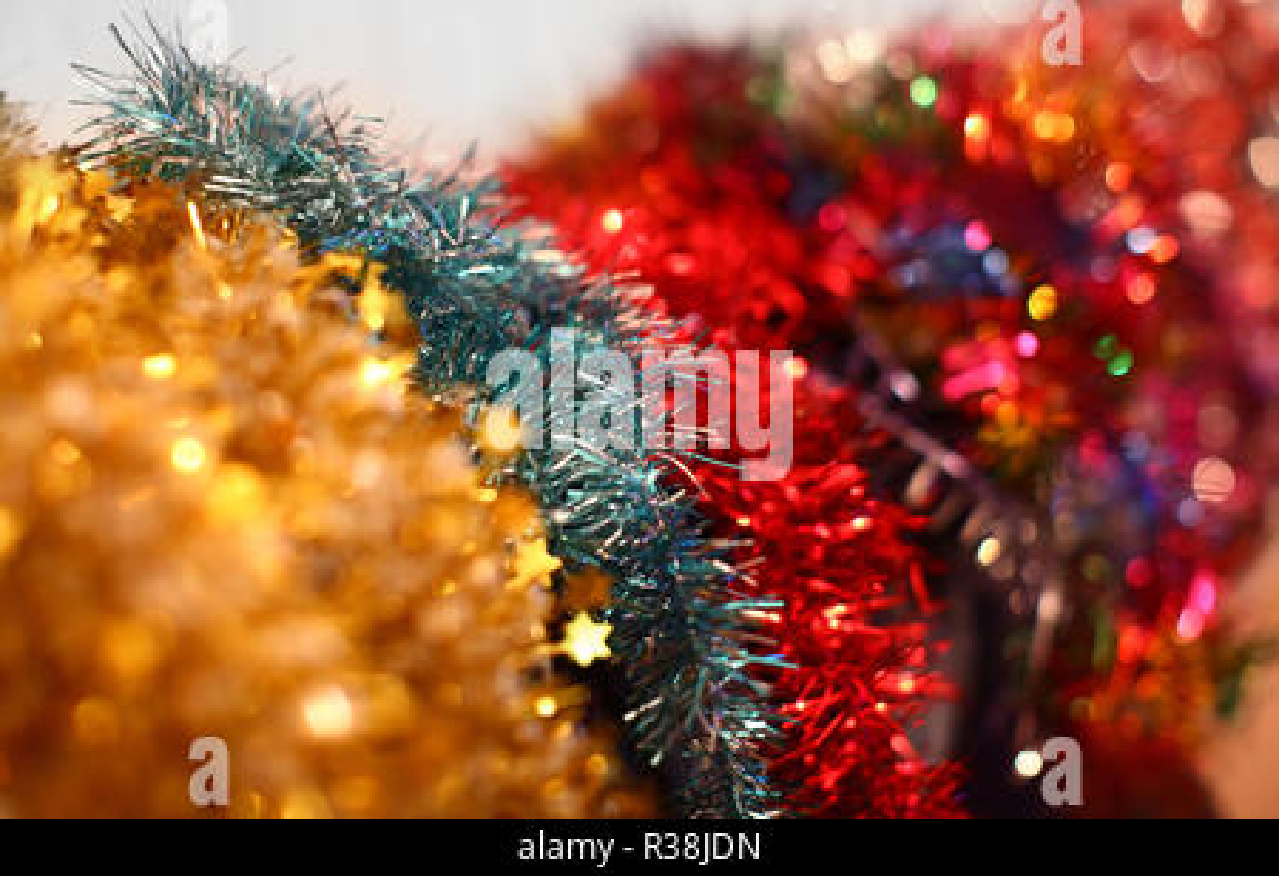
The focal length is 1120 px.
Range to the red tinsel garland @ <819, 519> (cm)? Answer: 43.4 cm from the camera.
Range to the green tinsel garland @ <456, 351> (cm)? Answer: 38.3 cm from the camera.
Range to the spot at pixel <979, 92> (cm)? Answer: 60.9 cm from the camera.
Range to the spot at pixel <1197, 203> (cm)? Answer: 64.6 cm from the camera.
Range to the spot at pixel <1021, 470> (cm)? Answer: 57.5 cm from the camera.
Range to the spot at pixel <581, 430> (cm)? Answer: 37.5 cm from the camera.
